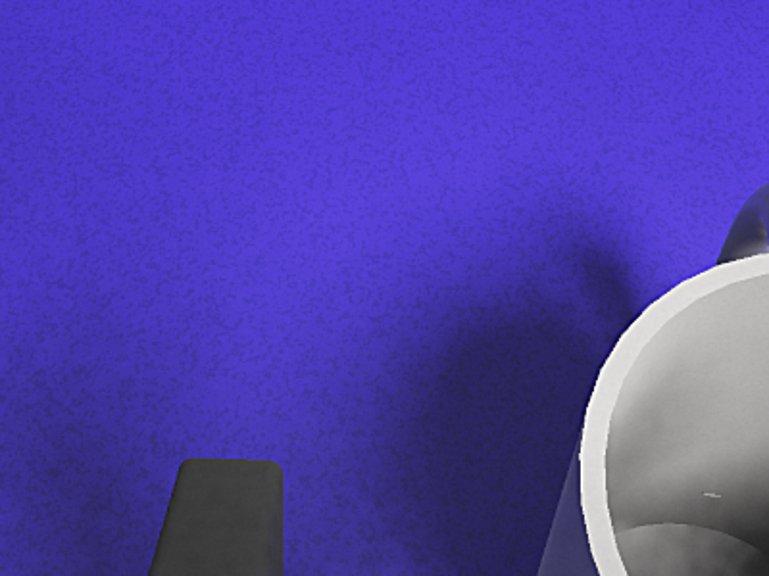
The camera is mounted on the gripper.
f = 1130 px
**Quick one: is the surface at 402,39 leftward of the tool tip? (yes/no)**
yes

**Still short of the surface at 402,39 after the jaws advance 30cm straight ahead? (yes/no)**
no

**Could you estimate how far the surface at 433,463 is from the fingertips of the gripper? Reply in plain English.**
Measured from the fingertips, the surface at 433,463 is 14.4cm away.

